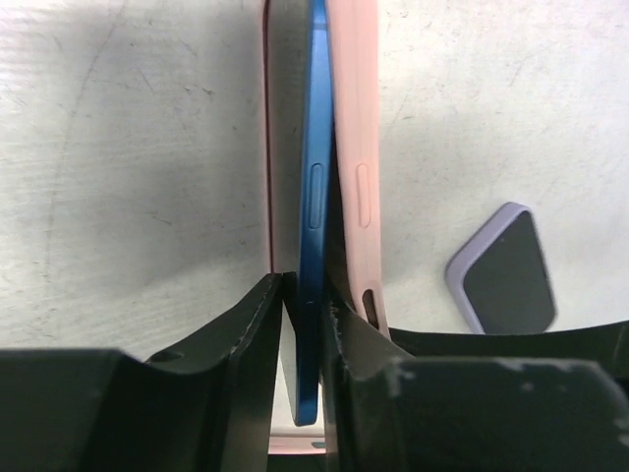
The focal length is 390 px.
i need the depth for the surface at (122, 16)
A) 26.1 centimetres B) 54.6 centimetres C) 114.5 centimetres D) 12.4 centimetres
=> D
Is the surface at (213, 308) set back farther from the camera than the surface at (43, 356)?
A) Yes B) No
=> A
Determine whether the surface at (26, 191) or the surface at (167, 398) is closer to the camera.
A) the surface at (26, 191) B) the surface at (167, 398)
=> B
The surface at (213, 308) to the surface at (26, 191), how far?
A) 5.4 centimetres B) 8.7 centimetres
=> B
